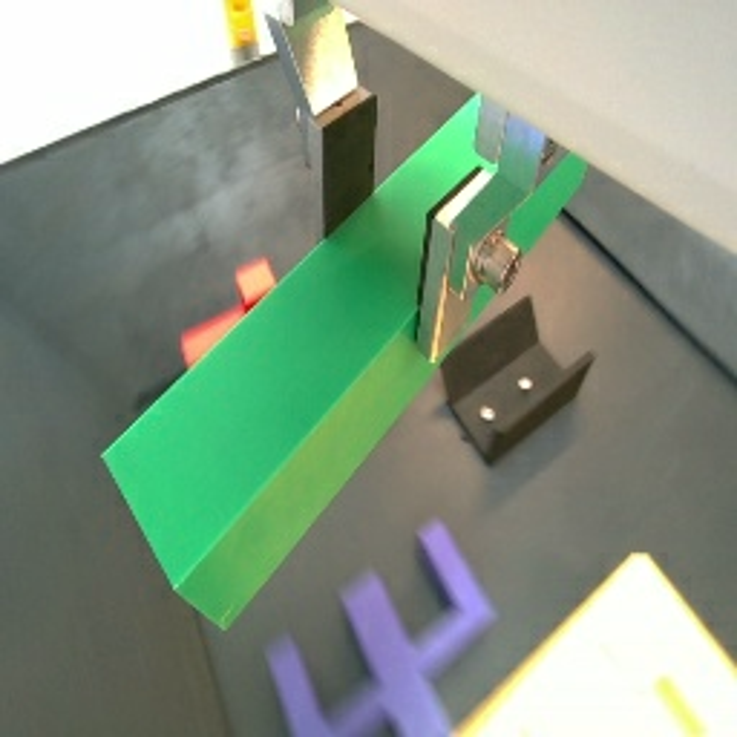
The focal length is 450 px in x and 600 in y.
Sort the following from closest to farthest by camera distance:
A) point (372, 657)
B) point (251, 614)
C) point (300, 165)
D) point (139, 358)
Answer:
point (372, 657), point (251, 614), point (139, 358), point (300, 165)

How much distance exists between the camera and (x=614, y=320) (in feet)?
1.657

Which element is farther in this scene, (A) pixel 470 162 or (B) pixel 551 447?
(B) pixel 551 447

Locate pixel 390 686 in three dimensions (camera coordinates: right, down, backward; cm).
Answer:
(2.1, 16.7, -31.8)

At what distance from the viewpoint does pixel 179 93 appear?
50.4 cm

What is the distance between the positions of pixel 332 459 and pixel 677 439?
427mm

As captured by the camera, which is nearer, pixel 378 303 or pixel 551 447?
pixel 378 303

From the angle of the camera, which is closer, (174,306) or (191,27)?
(174,306)

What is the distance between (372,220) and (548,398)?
0.973 ft

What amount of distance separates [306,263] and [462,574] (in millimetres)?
260

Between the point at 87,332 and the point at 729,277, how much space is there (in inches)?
25.71

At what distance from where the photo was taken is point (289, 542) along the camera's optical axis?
0.156m

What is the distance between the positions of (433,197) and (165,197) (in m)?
0.374

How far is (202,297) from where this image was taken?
0.481 meters

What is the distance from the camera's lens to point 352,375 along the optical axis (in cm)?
14.2

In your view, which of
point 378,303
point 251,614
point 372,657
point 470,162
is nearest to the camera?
point 378,303

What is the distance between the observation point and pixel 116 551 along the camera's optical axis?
1.147 ft

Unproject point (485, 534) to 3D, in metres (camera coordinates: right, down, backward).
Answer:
(0.110, 0.107, -0.397)

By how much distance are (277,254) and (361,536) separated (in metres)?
0.249

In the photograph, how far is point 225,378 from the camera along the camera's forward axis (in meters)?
0.142

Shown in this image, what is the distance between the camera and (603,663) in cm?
30.0

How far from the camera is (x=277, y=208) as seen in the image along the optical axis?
0.500 m

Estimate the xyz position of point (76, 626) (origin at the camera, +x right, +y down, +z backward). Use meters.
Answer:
(-0.189, 0.127, -0.297)
